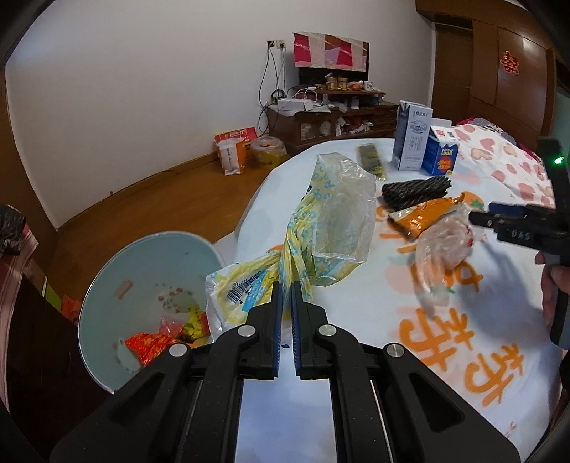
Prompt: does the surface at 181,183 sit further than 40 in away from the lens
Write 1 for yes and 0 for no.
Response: 1

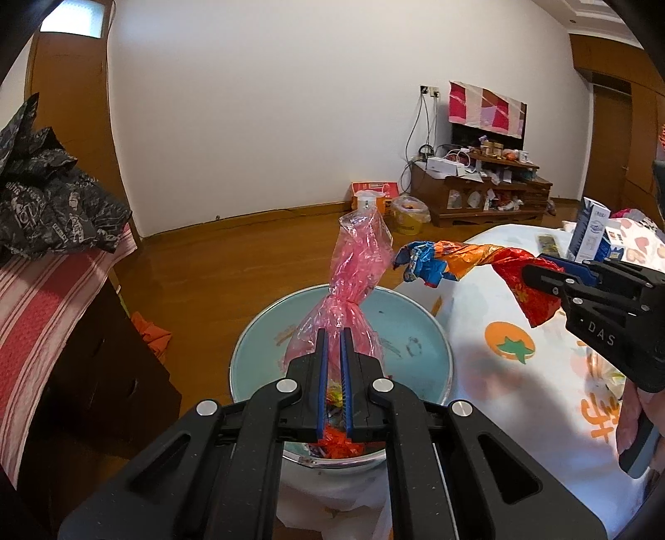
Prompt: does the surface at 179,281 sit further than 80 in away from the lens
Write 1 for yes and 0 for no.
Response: 0

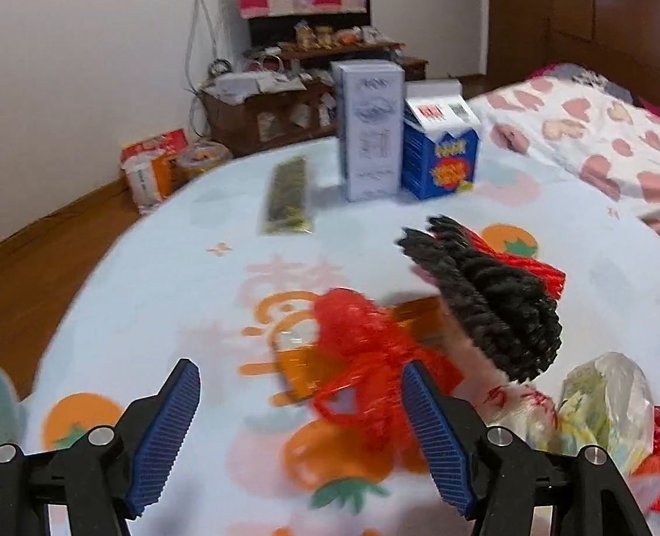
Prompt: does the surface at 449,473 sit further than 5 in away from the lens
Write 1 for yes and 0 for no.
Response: 0

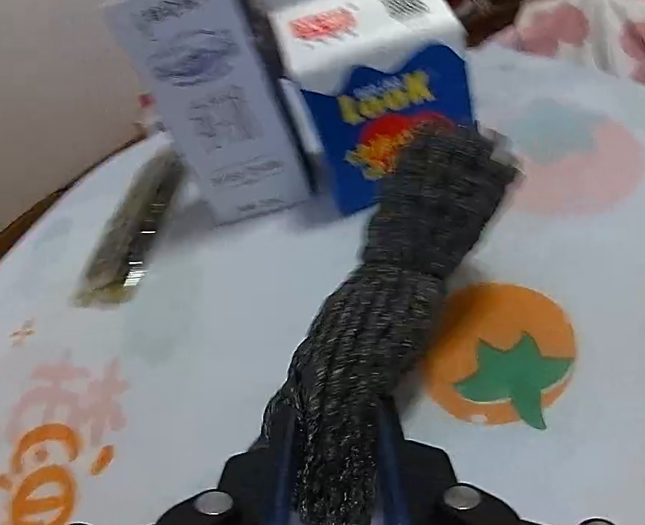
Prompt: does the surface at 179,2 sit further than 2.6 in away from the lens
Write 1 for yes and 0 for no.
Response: 1

